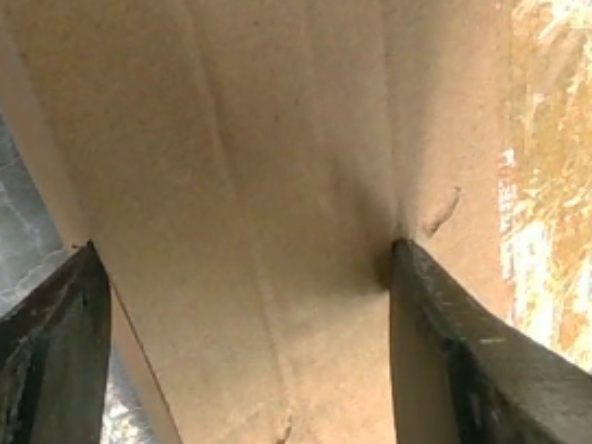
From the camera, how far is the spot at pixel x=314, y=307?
About 139 millimetres from the camera.
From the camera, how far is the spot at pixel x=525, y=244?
About 160 millimetres from the camera.
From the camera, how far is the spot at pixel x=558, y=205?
About 159 millimetres from the camera.
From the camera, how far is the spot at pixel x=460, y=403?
About 92 millimetres from the camera.
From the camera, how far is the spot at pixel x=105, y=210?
About 107 millimetres from the camera.
